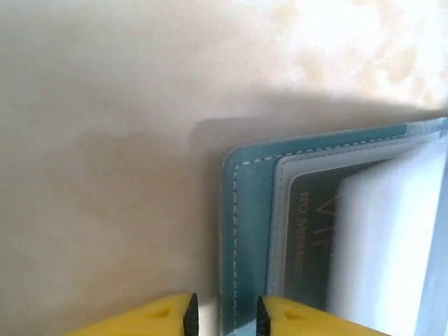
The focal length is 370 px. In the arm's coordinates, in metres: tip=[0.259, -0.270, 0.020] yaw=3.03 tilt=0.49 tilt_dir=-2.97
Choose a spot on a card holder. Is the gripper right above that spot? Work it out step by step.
Card holder: at (249, 233)
Spot straight below the gripper: (228, 312)
Error right in the picture ~ 0.004 m
Error up in the picture ~ 0.024 m
Picture right, in the arm's axes = (cos(yaw), sin(yaw)) = (cos(3.03), sin(3.03)) = (-0.994, 0.111)
Picture up, in the arm's axes = (-sin(yaw), cos(yaw)) = (-0.111, -0.994)
Move = error right * picture right + error up * picture up = 0.004 * (-0.994, 0.111) + 0.024 * (-0.111, -0.994) = (-0.007, -0.023) m
Goal = tip + move = (0.259, -0.270) + (-0.007, -0.023) = (0.252, -0.293) m
Length of the move = sqrt((-0.007)**2 + (-0.023)**2) = 0.024 m
Lined up (within 0.02 m)? 0.024 >= 0.02, so no
